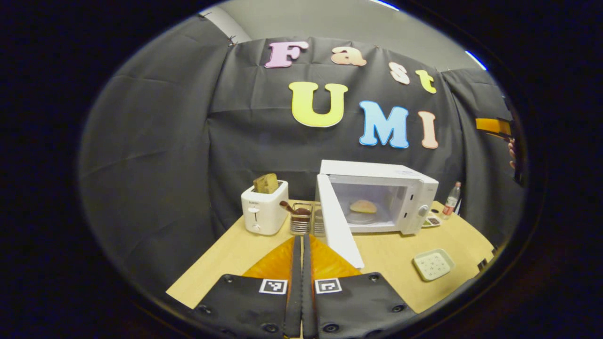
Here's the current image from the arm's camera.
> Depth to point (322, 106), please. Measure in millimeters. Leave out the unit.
807
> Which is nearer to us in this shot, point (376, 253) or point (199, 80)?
point (376, 253)
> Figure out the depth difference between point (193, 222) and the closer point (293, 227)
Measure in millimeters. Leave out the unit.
97
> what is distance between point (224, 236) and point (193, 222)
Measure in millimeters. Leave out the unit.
368
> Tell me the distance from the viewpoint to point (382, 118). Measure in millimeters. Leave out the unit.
801
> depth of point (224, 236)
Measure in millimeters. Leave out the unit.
462
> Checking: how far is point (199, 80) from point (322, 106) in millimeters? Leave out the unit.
787
